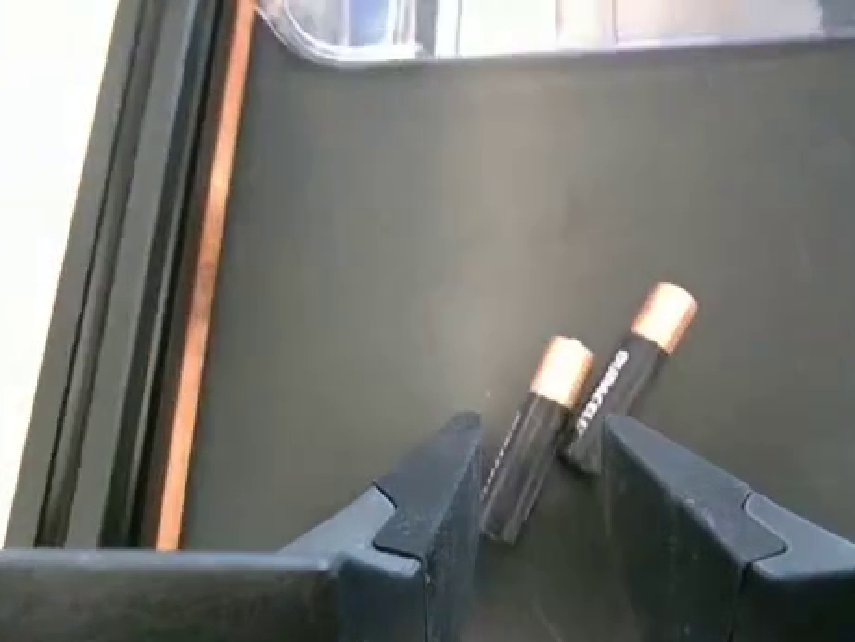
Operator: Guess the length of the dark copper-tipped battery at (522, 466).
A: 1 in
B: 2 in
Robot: B
